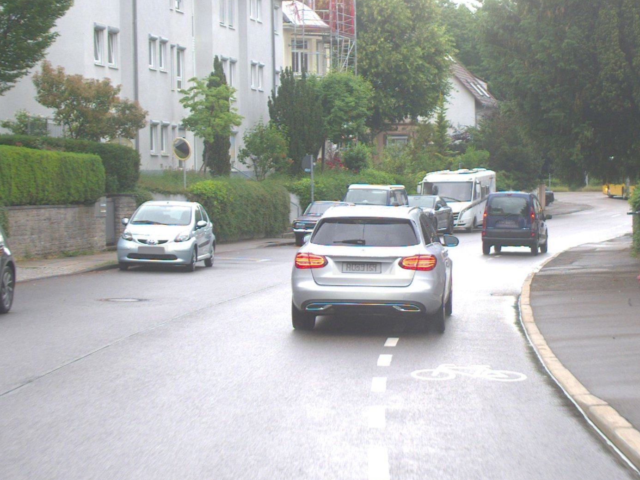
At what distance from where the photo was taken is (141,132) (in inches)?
1673

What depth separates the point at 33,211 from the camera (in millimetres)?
33786

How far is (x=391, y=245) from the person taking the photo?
17098 millimetres

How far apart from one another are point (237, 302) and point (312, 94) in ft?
133

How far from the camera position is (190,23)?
5598cm

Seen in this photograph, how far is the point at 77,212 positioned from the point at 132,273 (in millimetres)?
6872

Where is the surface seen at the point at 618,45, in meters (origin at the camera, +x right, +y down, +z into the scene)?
(5.53, -3.58, 29.31)

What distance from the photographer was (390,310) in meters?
17.2

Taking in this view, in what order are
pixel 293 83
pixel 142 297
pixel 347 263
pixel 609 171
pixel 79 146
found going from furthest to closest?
pixel 293 83, pixel 79 146, pixel 609 171, pixel 142 297, pixel 347 263

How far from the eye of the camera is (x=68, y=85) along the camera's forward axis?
43.0 meters

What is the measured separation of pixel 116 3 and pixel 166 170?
5597mm

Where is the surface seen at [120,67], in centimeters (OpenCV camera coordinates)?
(-622, -535, 4935)

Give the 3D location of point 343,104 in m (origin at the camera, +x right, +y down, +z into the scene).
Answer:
(0.96, -5.45, 64.28)

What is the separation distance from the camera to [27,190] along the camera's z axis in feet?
108

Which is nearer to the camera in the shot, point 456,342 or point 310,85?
point 456,342

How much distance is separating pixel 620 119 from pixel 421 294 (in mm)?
15360

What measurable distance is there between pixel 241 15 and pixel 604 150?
30.9 meters

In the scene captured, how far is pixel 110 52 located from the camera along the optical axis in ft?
160

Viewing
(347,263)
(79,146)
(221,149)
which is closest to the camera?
(347,263)

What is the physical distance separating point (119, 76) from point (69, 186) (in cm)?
754

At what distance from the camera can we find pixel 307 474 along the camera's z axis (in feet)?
28.9

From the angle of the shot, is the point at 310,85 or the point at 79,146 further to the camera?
the point at 310,85

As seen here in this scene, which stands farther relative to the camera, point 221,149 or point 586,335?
point 221,149
